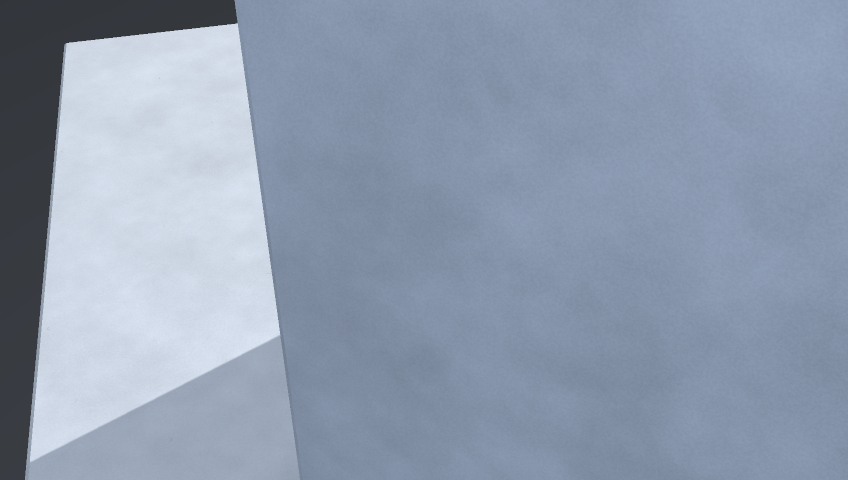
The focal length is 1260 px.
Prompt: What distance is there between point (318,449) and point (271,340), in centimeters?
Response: 14.9 centimetres

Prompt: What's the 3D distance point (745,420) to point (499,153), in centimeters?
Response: 10.2 centimetres

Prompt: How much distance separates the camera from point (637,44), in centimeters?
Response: 30.4 centimetres

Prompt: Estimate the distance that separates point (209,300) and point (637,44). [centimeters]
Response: 37.8 centimetres

